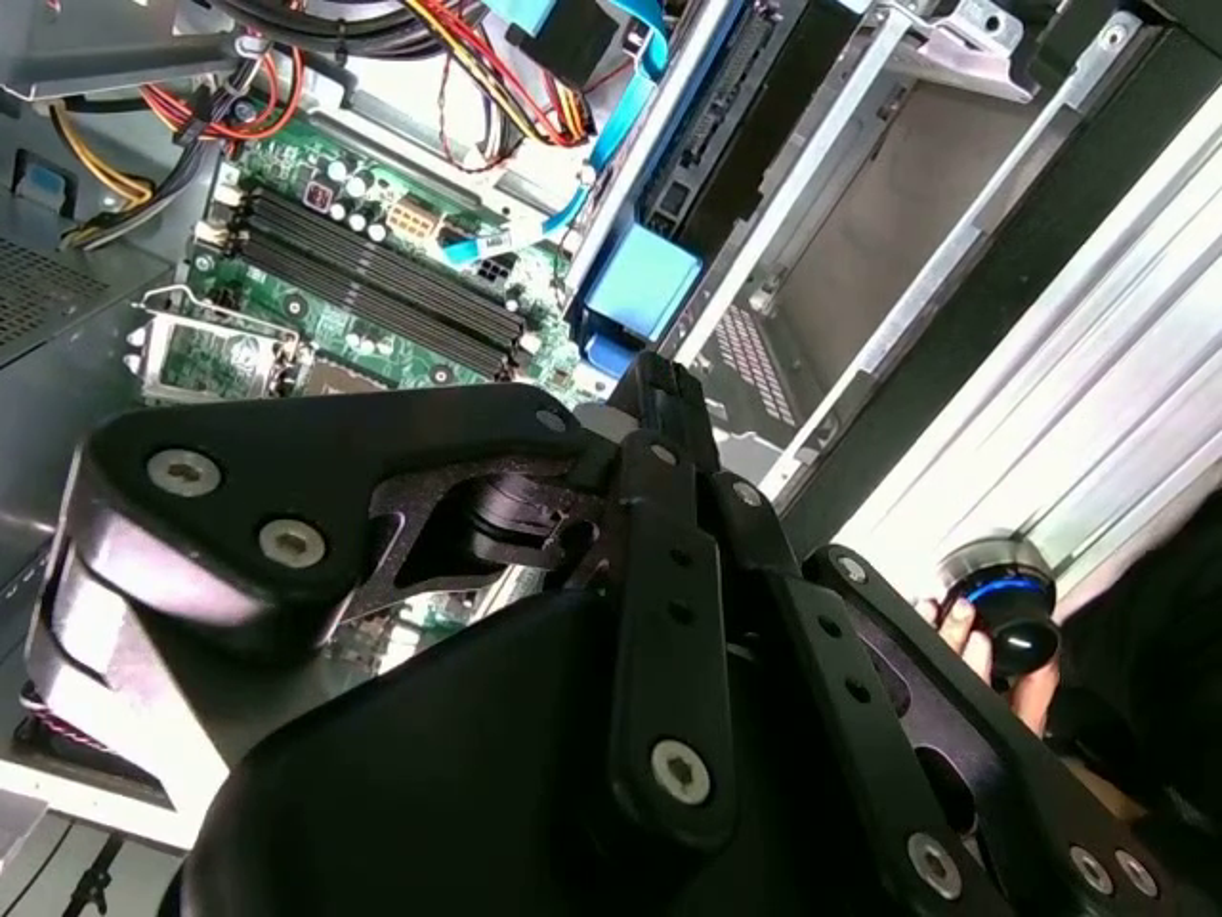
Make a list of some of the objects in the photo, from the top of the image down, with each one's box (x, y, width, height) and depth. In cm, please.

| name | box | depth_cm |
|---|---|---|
| black cable | [210, 0, 277, 61] | 26.5 |
| red wire | [141, 48, 163, 93] | 27.8 |
| black cable | [63, 96, 84, 19] | 32.0 |
| yellow wire | [52, 105, 101, 101] | 30.1 |
| green motherboard | [162, 120, 432, 285] | 36.8 |
| black RAM slot | [246, 189, 279, 155] | 34.4 |
| blue plastic latch | [586, 224, 115, 116] | 20.5 |
| black RAM slot | [235, 239, 275, 139] | 34.3 |
| blue plastic latch | [584, 334, 50, 44] | 21.0 |

